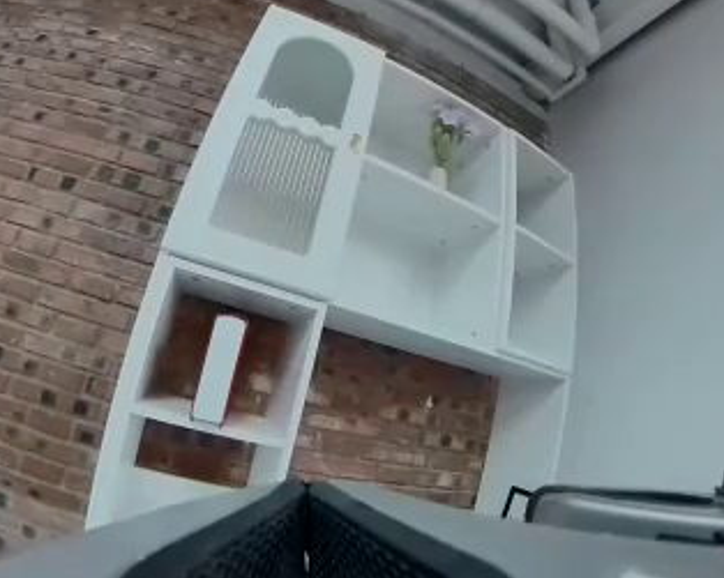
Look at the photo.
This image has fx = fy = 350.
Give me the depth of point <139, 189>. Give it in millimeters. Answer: About 779 mm.
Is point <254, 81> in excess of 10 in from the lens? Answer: Yes.
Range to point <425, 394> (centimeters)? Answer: About 101.9 cm.
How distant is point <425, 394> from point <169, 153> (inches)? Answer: About 39.9 in.
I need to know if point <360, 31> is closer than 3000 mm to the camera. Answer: Yes.
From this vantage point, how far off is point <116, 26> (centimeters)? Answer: About 82.6 cm.
